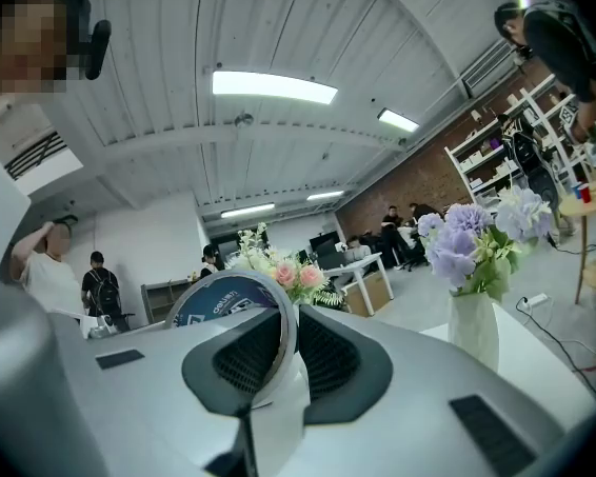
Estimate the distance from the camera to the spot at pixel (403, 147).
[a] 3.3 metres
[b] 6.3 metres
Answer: a
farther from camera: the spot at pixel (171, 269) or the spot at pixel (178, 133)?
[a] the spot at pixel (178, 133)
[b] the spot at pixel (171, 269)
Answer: b
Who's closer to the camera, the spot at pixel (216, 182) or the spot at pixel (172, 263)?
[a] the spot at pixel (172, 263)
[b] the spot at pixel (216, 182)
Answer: a
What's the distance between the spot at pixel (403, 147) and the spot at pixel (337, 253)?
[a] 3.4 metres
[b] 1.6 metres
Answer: a
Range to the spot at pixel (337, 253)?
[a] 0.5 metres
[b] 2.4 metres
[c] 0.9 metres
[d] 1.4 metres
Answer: b
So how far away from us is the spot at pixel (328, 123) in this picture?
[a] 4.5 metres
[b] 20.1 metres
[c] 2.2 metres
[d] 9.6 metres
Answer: c
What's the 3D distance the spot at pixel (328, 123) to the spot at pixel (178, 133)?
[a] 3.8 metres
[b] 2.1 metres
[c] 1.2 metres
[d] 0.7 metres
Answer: b
